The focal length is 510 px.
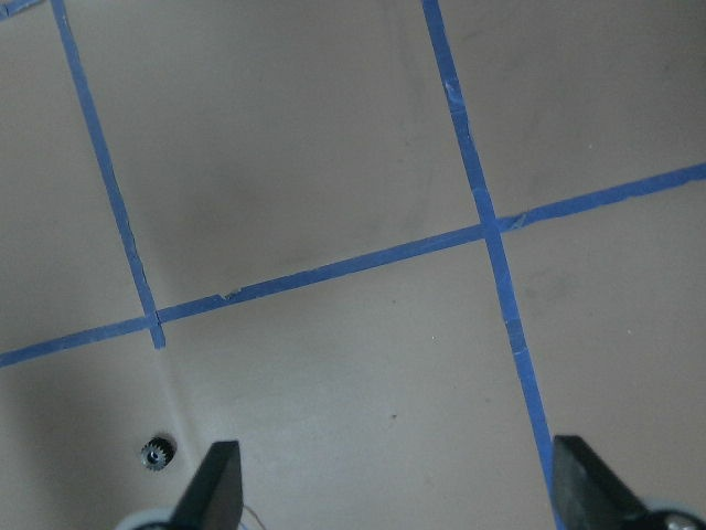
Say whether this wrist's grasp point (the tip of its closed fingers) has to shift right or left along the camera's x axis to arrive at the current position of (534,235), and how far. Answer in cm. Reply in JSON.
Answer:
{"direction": "right", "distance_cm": 10.3}

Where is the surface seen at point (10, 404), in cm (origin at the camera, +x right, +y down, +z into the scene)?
(-26.8, 10.9, 39.7)

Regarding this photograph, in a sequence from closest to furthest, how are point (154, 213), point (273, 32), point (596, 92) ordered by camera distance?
point (596, 92), point (273, 32), point (154, 213)

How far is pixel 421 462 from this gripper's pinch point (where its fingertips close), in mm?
216

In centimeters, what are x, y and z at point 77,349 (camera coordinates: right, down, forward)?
(-20.7, 6.3, 38.3)

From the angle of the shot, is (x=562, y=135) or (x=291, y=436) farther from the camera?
(x=291, y=436)

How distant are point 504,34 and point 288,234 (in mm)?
187

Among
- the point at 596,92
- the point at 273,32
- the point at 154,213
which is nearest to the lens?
the point at 596,92

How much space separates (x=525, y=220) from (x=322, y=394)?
7.14 inches

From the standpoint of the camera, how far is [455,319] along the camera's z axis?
343 mm

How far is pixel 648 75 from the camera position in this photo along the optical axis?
310mm

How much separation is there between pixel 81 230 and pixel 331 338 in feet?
0.65

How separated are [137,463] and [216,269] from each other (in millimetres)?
163

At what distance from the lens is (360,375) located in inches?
14.02

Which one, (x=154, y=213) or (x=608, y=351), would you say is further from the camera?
(x=154, y=213)

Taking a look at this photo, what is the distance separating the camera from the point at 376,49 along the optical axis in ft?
1.08

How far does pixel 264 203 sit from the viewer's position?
13.81 inches

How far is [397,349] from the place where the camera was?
1.149ft

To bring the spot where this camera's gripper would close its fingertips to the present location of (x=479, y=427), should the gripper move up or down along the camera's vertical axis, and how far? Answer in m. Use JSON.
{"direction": "down", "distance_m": 0.053}

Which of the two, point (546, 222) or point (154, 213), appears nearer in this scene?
point (546, 222)

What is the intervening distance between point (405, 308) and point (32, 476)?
1.062 feet

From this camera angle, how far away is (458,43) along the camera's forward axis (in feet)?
1.06

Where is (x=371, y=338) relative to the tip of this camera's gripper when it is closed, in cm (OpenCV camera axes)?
(-0.1, -0.7, 19.2)

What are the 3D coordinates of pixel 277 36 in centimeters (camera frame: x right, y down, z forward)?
(-5.1, -14.9, 33.6)

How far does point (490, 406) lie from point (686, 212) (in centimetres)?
17.4

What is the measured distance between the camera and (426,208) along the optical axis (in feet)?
1.10

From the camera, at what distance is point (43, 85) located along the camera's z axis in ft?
1.19
